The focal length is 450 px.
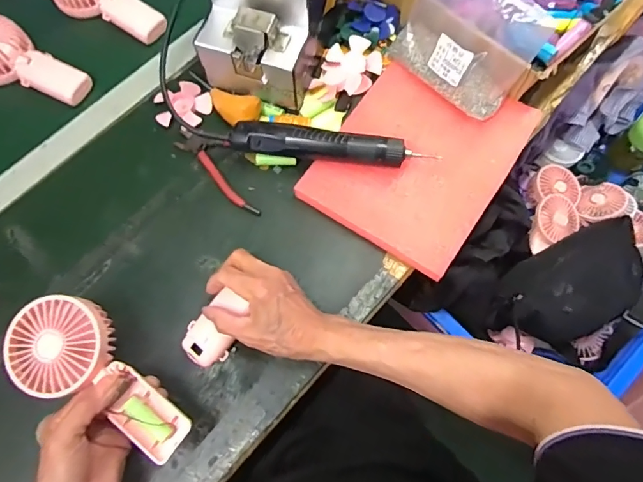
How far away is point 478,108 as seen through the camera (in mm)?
536

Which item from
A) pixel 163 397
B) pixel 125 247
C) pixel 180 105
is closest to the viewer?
pixel 163 397

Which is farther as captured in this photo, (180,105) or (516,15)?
(180,105)

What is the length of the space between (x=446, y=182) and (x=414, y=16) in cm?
20.4

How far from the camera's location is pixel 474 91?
538 millimetres

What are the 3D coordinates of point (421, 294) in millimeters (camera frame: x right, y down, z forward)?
(144, 78, 648)

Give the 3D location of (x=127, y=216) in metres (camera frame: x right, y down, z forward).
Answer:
(-0.228, -0.028, 0.525)

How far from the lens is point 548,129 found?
0.79m

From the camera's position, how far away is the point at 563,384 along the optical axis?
1.091 feet

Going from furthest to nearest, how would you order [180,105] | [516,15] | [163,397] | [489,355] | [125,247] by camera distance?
[180,105]
[125,247]
[516,15]
[163,397]
[489,355]

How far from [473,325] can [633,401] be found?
37.1 cm

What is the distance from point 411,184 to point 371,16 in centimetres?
25.1

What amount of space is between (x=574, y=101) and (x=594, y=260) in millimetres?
289

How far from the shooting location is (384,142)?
499 mm

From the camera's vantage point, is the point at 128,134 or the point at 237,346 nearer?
the point at 237,346

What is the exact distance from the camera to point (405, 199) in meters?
0.53

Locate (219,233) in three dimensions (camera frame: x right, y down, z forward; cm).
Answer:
(-11.7, -0.9, 51.6)

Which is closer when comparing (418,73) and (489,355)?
(489,355)

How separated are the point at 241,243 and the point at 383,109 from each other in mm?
243

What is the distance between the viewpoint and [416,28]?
1.770ft

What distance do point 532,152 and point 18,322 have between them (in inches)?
32.20

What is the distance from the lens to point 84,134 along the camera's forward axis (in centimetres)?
55.7

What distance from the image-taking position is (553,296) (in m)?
0.69
